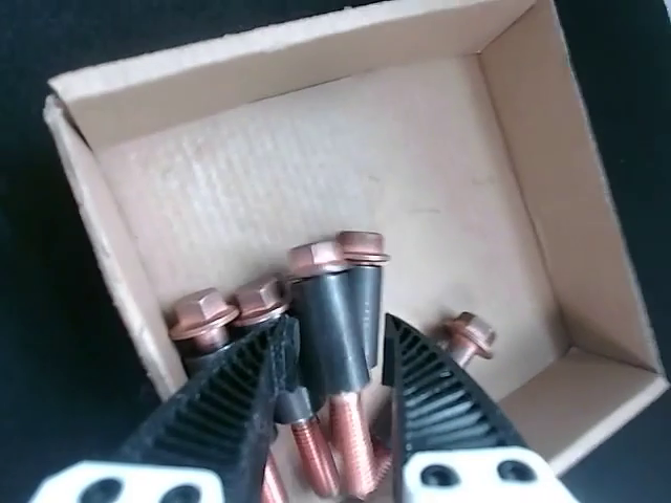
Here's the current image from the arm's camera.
Query: Along the viewing direction, how far away is the cardboard box at (263,63)? [inches]
Result: 5.1 in
Query: What's the camera depth reading for the copper bolt at (317,259)? [inches]
Result: 5.6 in
Query: In this picture, how far from the camera is the black sleeve at (327,326)? [inches]
Result: 5.6 in
Query: In the actual world, the black sleeve at (327,326) is how far from the cardboard box at (263,63)? [inches]
Result: 3.0 in
Query: Find the distance between the spot at (40,425) and the camera. [inches]
Result: 5.8 in
